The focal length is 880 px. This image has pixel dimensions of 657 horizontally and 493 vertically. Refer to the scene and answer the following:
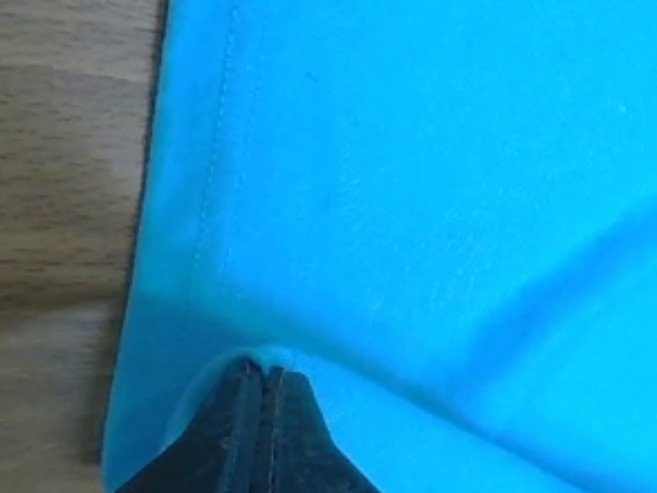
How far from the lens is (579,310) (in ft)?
0.757

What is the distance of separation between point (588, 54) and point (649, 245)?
0.061 m

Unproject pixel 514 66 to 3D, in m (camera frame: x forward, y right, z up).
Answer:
(0.192, 0.040, 0.039)

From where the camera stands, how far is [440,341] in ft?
0.691

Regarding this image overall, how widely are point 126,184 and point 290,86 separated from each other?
36 mm

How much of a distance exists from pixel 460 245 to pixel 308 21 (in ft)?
0.217

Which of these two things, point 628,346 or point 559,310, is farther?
point 628,346

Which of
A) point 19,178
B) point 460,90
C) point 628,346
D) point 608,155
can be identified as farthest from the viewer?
point 628,346

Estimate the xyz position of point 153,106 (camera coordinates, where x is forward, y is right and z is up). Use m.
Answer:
(0.156, -0.031, 0.025)

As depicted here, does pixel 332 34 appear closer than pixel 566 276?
Yes

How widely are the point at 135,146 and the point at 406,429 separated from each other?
0.334ft

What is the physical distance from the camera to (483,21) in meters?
0.184

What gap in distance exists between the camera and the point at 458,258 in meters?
0.204

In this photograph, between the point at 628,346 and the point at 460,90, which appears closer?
the point at 460,90

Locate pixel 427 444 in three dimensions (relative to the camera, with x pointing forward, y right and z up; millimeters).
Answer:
(222, 25, -50)

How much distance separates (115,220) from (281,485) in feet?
0.271

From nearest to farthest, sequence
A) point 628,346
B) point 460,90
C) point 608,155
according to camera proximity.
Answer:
point 460,90, point 608,155, point 628,346

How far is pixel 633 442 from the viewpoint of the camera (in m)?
0.265

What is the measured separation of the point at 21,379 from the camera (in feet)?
0.530

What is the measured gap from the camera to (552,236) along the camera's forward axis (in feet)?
0.709

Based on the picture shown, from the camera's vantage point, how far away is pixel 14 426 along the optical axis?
0.164 metres

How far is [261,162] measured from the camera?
0.170 metres

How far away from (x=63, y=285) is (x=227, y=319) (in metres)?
0.035
